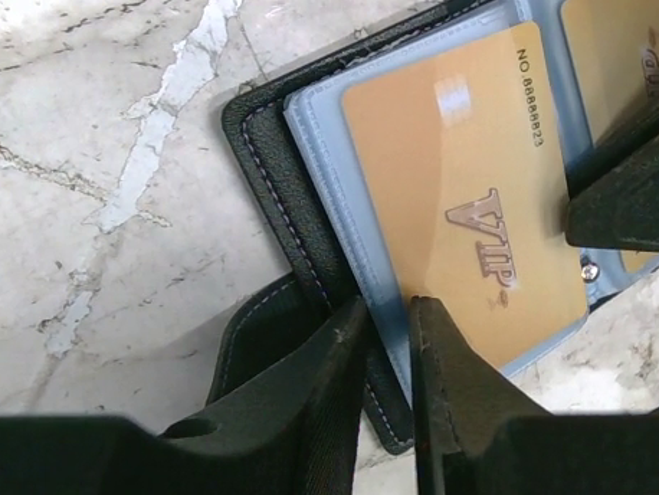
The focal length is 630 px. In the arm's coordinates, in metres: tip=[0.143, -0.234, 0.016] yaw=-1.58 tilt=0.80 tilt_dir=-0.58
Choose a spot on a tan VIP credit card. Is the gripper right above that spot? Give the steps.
Tan VIP credit card: pixel (465, 182)
Where the gripper would land: (388, 309)
Gap right in the picture ≈ 0.020 m
Gap up in the picture ≈ 0.029 m
Picture right, in the arm's axes = (cos(yaw), sin(yaw)) = (cos(-1.58), sin(-1.58)) = (-0.009, -1.000)
Picture up, in the arm's axes = (-sin(yaw), cos(yaw)) = (1.000, -0.009)
Move = gap right * picture right + gap up * picture up = 0.020 * (-0.009, -1.000) + 0.029 * (1.000, -0.009) = (0.029, -0.020) m
New position = tip + move = (0.143, -0.234) + (0.029, -0.020) = (0.172, -0.254) m
Length of the move = sqrt(0.029^2 + (-0.020)^2) = 0.035 m
Lined up (within 0.02 m)? 0.035 >= 0.02, so no
